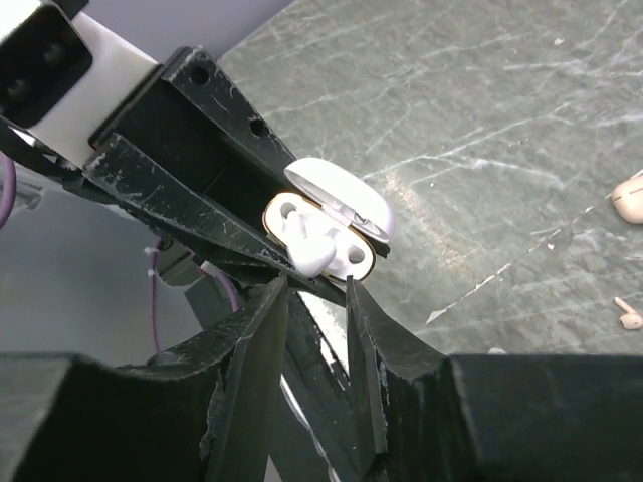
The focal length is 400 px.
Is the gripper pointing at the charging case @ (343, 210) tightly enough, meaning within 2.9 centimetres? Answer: Yes
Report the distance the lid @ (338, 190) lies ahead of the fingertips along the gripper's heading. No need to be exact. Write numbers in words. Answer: Three centimetres
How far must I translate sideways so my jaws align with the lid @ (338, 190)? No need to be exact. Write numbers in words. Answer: Right by one centimetre
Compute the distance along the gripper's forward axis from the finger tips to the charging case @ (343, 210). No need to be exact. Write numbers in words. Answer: Three centimetres
